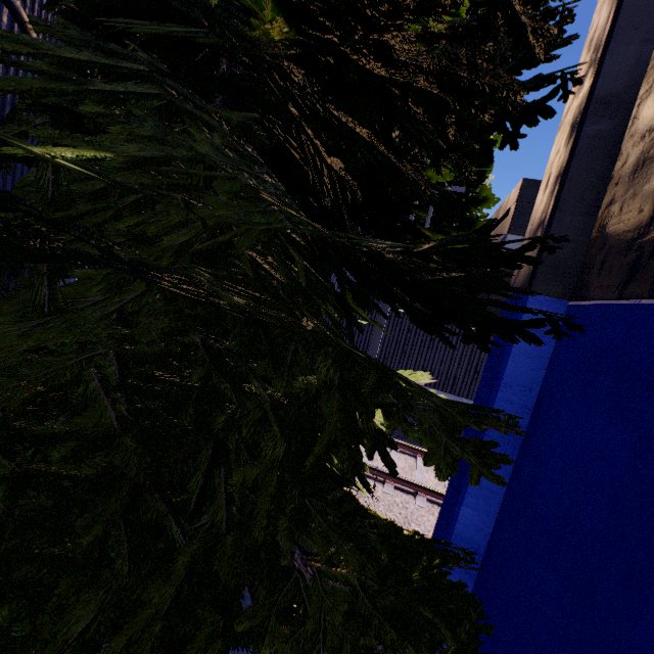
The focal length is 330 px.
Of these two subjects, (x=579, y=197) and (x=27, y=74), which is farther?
(x=579, y=197)

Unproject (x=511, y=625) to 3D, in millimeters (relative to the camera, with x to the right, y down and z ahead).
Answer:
(1898, 3076, 3365)

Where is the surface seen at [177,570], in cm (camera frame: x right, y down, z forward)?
(-99, 161, 216)

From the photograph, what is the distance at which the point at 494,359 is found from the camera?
4832 millimetres

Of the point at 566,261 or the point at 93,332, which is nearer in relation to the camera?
the point at 93,332

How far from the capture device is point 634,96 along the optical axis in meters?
3.80

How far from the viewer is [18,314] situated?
2.30 meters

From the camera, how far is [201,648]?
6.79 feet

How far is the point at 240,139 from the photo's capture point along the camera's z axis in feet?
11.0

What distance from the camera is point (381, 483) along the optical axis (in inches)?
317

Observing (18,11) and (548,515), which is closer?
(18,11)

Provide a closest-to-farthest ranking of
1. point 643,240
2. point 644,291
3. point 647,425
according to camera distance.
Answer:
point 647,425 → point 644,291 → point 643,240

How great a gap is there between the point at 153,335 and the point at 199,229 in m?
0.91

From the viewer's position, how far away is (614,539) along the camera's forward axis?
2.35 meters

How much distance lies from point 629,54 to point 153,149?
5.35 m

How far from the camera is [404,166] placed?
1936 mm

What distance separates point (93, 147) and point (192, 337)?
1370mm

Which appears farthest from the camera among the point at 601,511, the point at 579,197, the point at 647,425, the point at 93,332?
the point at 579,197

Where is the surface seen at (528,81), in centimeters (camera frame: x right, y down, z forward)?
(147, -179, 238)

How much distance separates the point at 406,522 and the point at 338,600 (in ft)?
18.7

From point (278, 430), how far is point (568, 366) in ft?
11.0

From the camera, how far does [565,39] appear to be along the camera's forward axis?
1.93 m

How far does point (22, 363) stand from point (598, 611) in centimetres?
391
